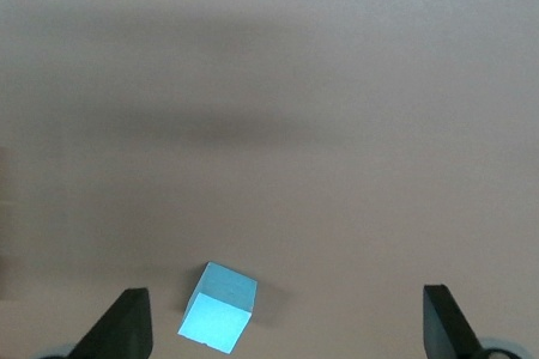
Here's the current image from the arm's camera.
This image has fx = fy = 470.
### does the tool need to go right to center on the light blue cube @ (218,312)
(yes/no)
no

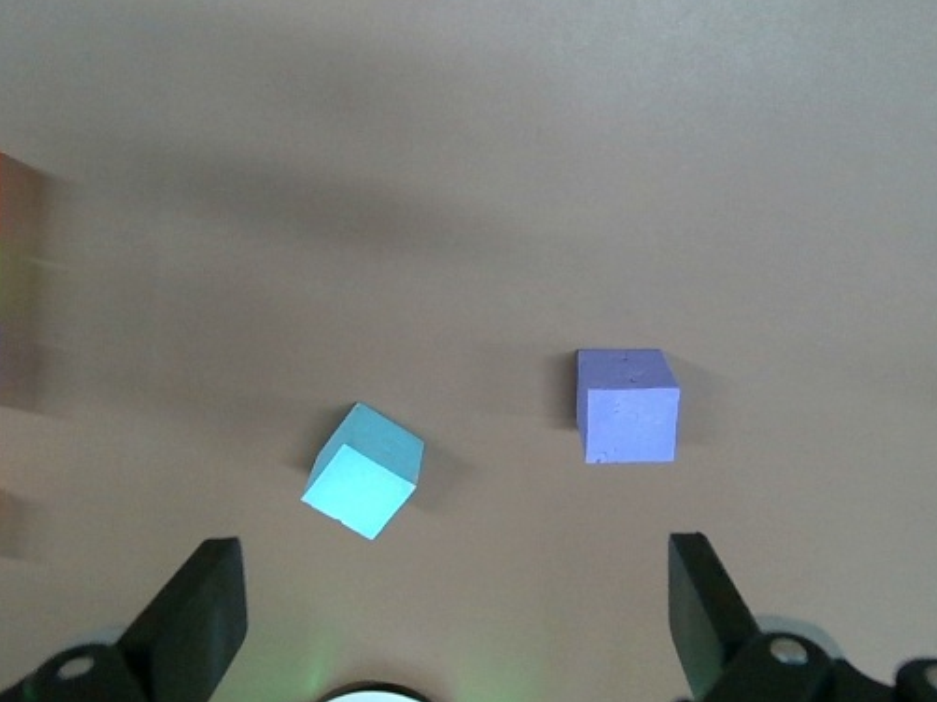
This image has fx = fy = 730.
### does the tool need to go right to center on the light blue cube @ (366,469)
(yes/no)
no

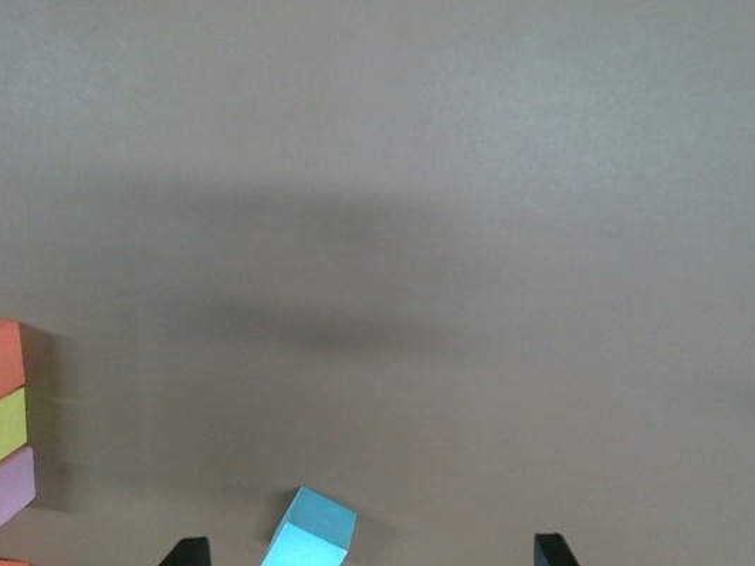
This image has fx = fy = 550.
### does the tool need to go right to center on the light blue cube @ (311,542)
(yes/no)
no

